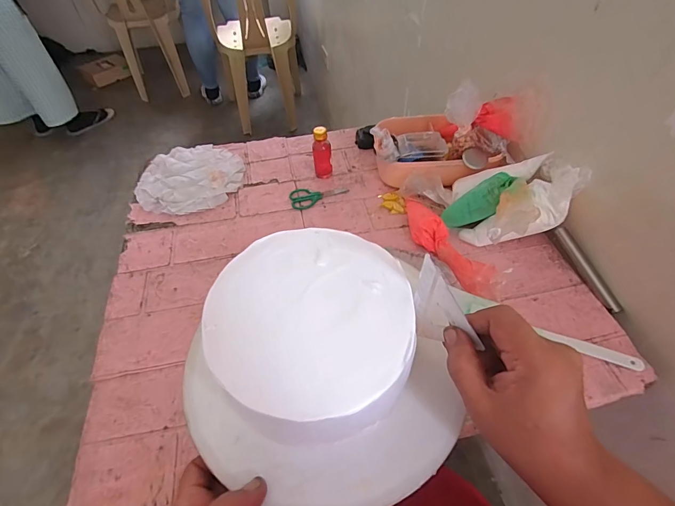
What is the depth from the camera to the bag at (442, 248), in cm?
52.2
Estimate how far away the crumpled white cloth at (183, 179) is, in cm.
65.2
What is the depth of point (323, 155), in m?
0.613
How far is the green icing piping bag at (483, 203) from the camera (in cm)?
51.8
